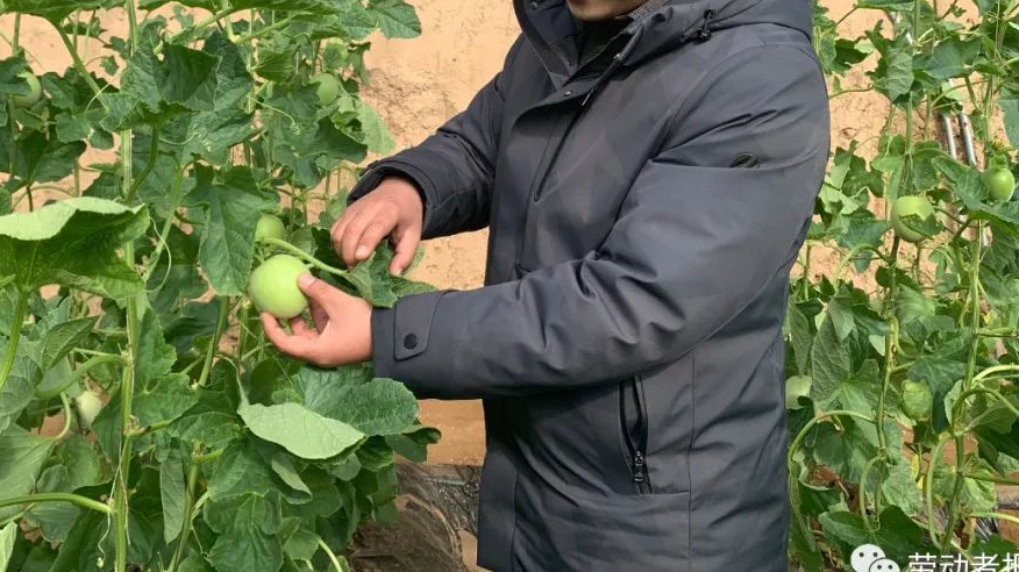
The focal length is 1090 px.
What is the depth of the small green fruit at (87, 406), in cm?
151.6
